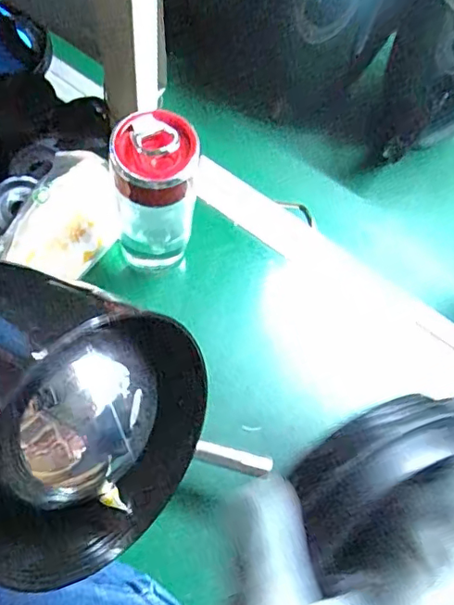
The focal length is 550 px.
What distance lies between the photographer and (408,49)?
0.564 meters

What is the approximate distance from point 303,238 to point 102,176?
8.44 inches

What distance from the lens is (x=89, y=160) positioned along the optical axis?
1.700 ft

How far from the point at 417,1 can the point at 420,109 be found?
0.330 ft

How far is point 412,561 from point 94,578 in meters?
0.259

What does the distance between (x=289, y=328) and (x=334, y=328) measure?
4.5cm

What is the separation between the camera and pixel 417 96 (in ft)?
1.921

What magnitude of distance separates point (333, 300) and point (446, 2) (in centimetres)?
28.5

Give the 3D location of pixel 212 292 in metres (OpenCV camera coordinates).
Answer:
(-0.018, -0.011, 0.557)

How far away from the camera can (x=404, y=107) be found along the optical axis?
59.6 centimetres

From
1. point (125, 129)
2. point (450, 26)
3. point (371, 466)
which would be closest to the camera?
point (371, 466)

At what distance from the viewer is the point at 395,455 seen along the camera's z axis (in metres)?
0.213

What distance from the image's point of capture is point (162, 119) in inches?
16.22

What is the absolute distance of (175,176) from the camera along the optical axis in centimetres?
39.3

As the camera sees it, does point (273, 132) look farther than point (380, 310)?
Yes

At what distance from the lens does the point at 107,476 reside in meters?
0.262

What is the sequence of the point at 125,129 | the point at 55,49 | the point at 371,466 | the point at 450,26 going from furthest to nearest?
1. the point at 55,49
2. the point at 450,26
3. the point at 125,129
4. the point at 371,466

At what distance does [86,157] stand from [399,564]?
1.436 ft

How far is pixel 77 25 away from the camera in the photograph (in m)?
0.919

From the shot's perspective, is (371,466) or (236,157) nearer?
(371,466)

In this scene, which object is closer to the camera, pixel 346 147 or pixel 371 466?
pixel 371 466

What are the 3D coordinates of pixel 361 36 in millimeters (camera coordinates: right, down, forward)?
(132, -269, 573)

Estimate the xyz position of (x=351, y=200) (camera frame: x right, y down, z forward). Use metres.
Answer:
(0.141, -0.120, 0.660)
